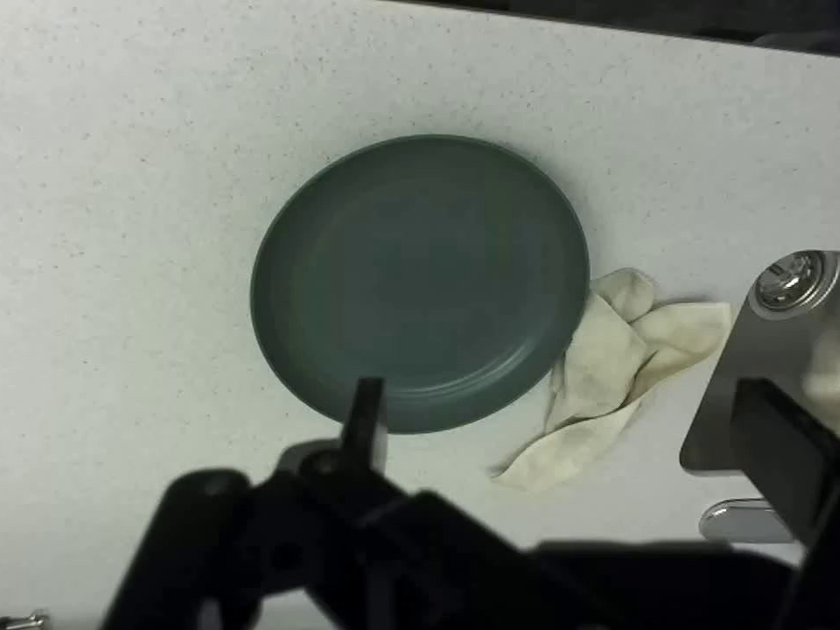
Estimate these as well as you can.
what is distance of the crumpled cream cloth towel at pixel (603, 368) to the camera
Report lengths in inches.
20.3 inches

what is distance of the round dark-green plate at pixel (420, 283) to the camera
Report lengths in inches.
19.6 inches

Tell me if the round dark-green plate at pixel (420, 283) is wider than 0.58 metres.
no

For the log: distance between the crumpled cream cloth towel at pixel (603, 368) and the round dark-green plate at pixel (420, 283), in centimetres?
16.2 centimetres

